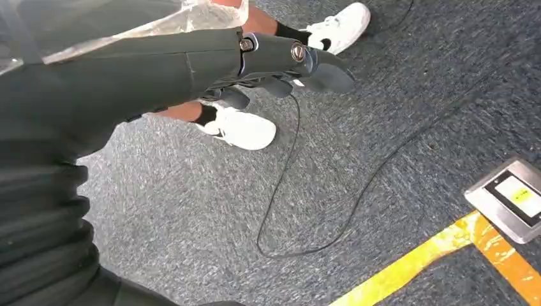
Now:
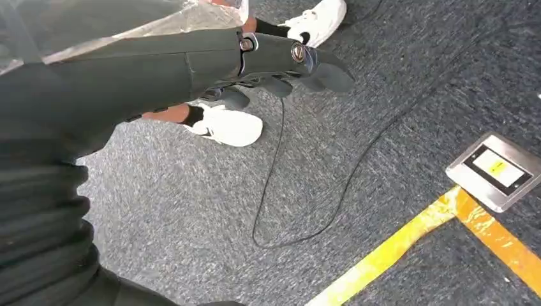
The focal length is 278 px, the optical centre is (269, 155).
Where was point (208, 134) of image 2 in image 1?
[220, 134]
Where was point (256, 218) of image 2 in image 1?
[262, 225]
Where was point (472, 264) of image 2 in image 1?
[487, 295]
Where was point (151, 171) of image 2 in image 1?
[159, 166]
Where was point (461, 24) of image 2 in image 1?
[491, 42]
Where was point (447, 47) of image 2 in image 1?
[474, 65]
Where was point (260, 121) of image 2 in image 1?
[274, 126]
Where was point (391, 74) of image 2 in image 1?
[413, 88]
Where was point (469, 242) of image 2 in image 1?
[485, 272]
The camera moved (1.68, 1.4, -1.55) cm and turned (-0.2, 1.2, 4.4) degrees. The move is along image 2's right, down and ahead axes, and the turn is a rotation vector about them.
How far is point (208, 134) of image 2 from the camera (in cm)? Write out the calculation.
In image 1: (220, 134)
Lens distortion: small
Corrected for the turn = (220, 134) rotated by (0.2, -1.2, -4.4) degrees = (212, 137)
Disparity in x = 212 − 208 = 4 px, too small to triangulate
Estimated depth ≈ 91.6 cm
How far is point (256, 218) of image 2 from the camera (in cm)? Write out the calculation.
In image 1: (262, 225)
Lens distortion: small
Corrected for the turn = (262, 225) rotated by (0.2, -1.2, -4.4) degrees = (262, 225)
Disparity in y = 225 − 218 = 7 px, too small to triangulate
Estimated depth ≈ 78.7 cm
